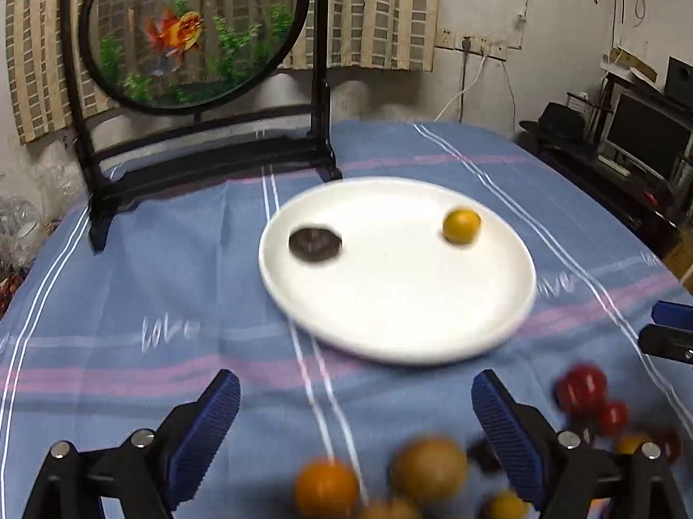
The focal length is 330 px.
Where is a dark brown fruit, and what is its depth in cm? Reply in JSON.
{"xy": [315, 243], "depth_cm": 29.2}
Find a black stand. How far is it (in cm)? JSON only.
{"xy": [196, 28], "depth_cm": 26.9}
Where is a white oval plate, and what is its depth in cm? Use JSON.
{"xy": [408, 318], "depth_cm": 26.1}
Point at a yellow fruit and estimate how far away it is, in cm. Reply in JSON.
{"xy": [462, 224], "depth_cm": 31.7}
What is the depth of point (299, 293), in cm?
26.9
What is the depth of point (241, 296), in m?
0.276
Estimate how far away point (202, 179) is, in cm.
40.6
